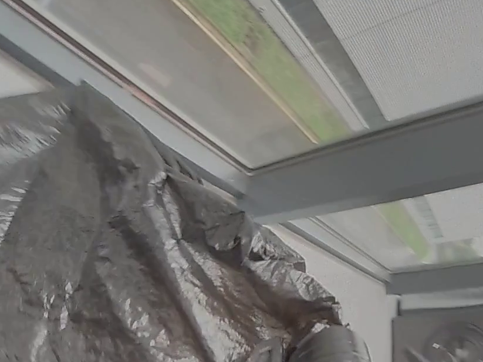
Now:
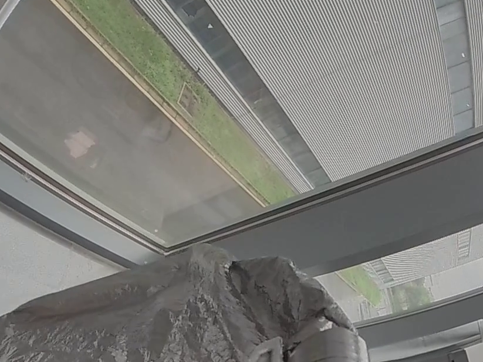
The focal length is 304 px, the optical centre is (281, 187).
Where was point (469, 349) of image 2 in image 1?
out of view
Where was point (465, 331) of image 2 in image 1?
out of view
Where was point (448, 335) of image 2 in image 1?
out of view
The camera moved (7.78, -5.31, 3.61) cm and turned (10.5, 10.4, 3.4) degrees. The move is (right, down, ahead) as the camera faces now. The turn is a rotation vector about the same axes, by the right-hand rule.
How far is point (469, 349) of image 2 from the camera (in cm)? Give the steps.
In image 1: out of view, so can't triangulate
Estimated depth ≈ 171.5 cm
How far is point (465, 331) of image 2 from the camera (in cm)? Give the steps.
In image 1: out of view, so can't triangulate
Estimated depth ≈ 180.7 cm
